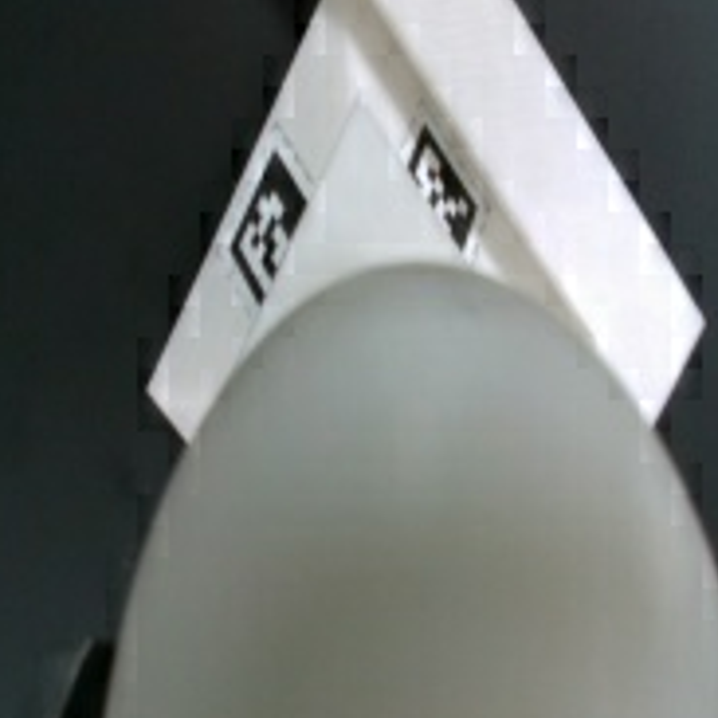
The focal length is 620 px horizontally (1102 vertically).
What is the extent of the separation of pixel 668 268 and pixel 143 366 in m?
0.148

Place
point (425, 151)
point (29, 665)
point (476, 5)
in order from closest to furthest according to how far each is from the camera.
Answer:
1. point (476, 5)
2. point (425, 151)
3. point (29, 665)

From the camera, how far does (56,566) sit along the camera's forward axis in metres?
0.196

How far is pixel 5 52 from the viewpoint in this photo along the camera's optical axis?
175mm

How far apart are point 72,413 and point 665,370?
6.65 inches

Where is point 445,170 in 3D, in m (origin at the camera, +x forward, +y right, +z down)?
(0.168, 0.023, -0.029)

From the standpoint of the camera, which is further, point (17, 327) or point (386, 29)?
point (17, 327)

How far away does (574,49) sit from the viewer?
177mm

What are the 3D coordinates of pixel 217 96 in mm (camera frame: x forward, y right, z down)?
(177, -40, -42)

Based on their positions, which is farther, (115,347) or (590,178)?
(115,347)

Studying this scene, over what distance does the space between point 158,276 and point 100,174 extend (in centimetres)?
2.3

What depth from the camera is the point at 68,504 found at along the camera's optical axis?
0.634 ft

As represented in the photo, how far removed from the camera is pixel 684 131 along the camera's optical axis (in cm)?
18.1

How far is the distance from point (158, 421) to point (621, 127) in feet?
0.480

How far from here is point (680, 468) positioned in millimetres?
195

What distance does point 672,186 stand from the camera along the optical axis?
0.599 ft

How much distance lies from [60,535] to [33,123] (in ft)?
0.232

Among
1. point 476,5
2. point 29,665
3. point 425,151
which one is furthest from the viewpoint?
point 29,665

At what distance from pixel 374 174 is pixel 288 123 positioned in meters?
0.052

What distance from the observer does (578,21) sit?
0.176 m

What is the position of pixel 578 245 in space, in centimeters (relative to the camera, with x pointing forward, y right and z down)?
(15.5, 5.5, -1.6)

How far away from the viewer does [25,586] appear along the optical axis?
19.7 cm

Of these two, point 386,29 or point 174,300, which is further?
point 174,300
